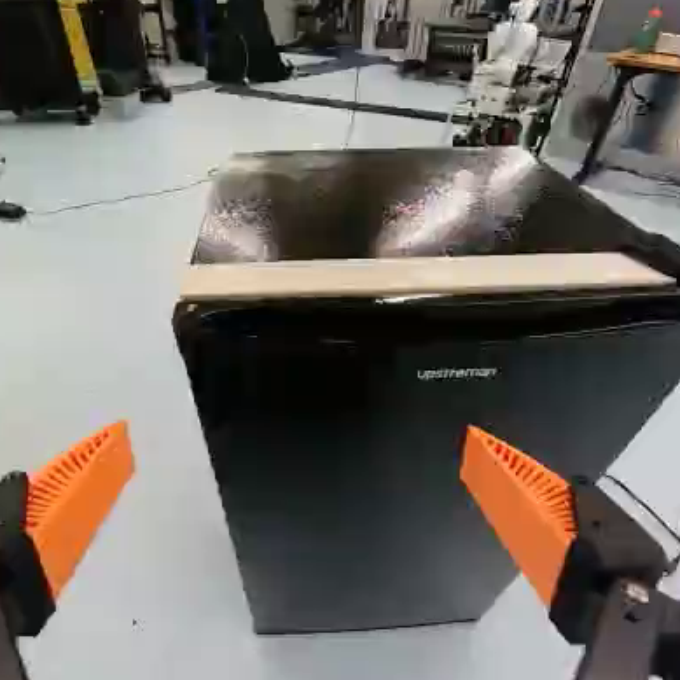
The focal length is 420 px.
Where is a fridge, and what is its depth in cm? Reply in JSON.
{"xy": [364, 448], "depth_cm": 43.8}
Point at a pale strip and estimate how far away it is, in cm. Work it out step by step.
Location: (425, 275)
Edge pixels: (180, 284), (657, 271)
Size in pixels = √((657 - 180)² + (284 - 271)²) = 477 px
Real size ≈ 43.1 cm
Depth = focal length · real size / size in pixels = 420 · 43.1 / 477 = 37.9 cm
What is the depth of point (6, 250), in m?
1.993
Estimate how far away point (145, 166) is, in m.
2.901
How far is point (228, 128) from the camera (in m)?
3.692
